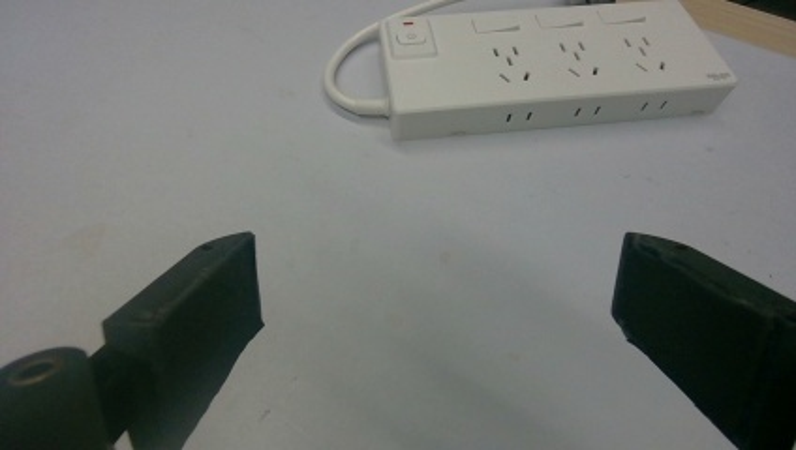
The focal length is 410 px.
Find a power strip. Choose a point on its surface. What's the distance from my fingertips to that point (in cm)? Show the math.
Where the fingertips would meet: pixel (429, 248), depth ~ 11.2 cm
Power strip: pixel (507, 70), depth ~ 24.8 cm
Ahead = object depth - fingertip depth = 24.8 - 11.2 = 13.6 cm
Right of the fingertips ~ 5.8 cm
Down from the fingertips ~ -10.0 cm
Total distance = sqrt(ahead**2 + right**2 + down**2) = sqrt(13.6**2 + 5.8**2 + (-10.0)**2) = 17.8 cm
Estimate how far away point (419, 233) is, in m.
0.220
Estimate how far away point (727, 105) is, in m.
0.271
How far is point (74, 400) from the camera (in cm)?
5.2
